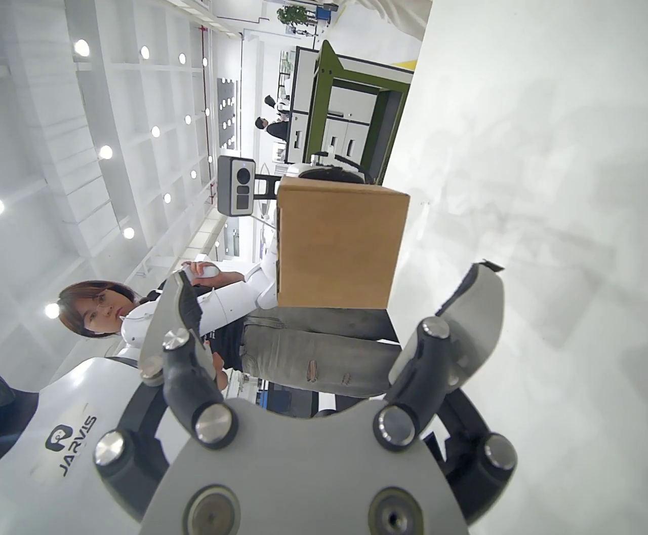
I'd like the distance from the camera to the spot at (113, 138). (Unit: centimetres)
approximately 402 centimetres
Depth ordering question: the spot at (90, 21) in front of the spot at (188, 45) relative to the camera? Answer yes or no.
yes
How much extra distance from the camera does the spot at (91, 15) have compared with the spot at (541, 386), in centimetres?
approximately 305 centimetres
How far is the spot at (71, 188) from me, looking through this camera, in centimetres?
approximately 356 centimetres
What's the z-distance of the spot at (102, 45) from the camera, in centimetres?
approximately 347 centimetres
